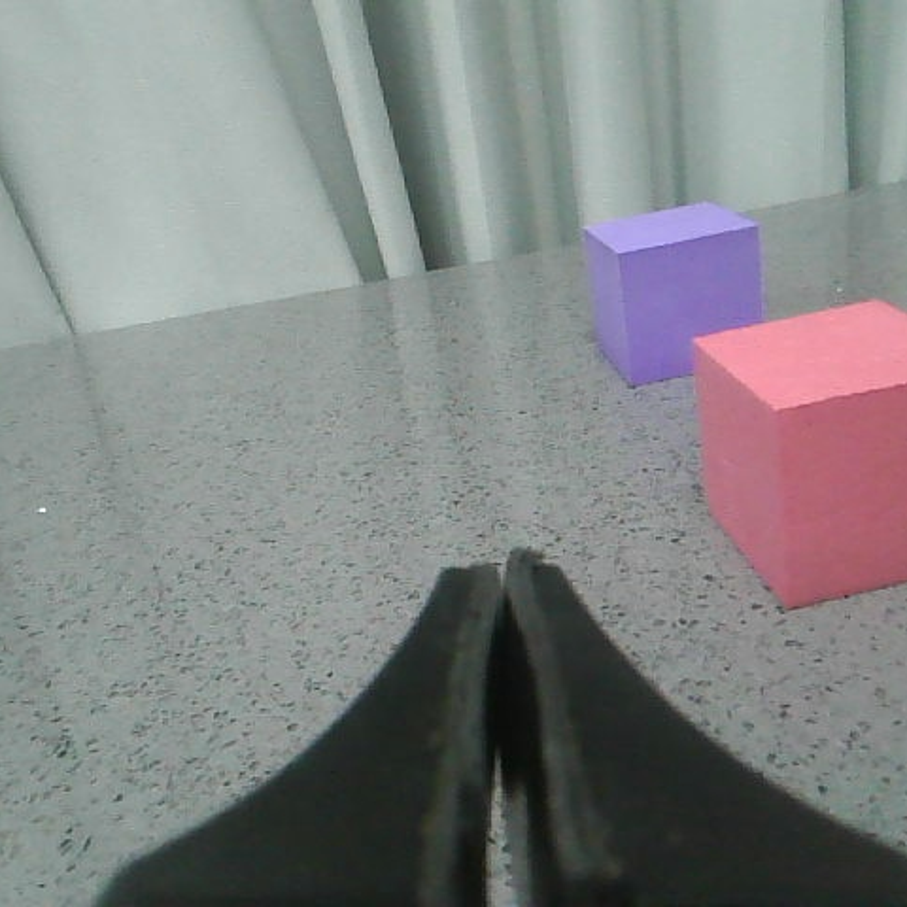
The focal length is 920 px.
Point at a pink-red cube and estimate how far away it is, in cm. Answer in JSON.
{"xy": [851, 420], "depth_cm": 22.6}
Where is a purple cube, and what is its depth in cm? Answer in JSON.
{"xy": [675, 274], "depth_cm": 38.1}
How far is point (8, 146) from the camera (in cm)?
58.3
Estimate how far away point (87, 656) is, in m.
0.278
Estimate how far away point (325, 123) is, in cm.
61.7
